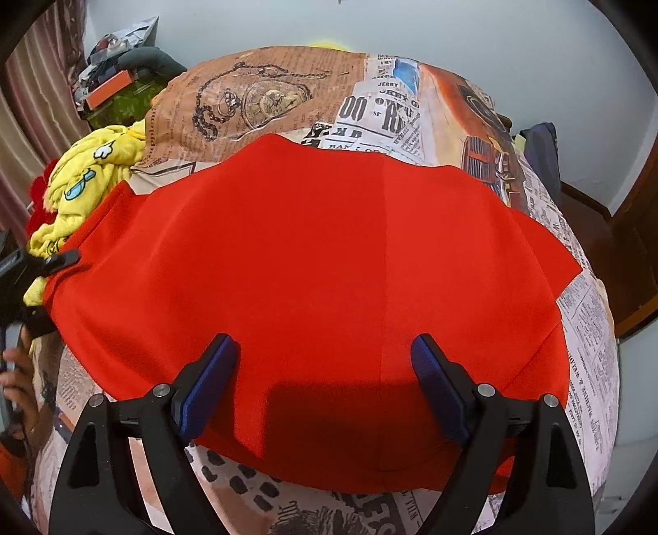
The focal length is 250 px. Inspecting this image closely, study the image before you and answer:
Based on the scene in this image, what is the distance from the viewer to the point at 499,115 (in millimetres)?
460

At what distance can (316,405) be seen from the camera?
3.76 inches

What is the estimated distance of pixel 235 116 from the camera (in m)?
0.383

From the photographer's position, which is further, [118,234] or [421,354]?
[118,234]

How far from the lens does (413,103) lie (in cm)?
30.4

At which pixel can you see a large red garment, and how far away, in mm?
[330, 263], 134 mm

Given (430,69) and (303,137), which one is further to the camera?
(430,69)

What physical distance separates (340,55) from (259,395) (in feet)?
2.125

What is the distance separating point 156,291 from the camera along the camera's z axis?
0.410ft

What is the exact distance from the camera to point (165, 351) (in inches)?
4.25

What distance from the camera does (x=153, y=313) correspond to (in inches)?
4.65

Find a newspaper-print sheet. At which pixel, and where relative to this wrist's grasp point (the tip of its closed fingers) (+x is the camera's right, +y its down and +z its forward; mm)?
(385, 115), offset (89, -250, 160)

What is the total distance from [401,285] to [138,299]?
0.503ft

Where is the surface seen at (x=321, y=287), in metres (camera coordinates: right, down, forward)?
(0.001, 0.007, 0.127)

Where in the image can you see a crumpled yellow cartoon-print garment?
(81, 184)

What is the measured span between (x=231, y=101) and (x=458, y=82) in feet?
1.605

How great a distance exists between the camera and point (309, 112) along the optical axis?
0.319 metres

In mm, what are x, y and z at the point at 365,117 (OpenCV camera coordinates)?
(60, -203, 285)

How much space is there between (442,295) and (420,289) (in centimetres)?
1.2

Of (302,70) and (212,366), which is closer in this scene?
(212,366)
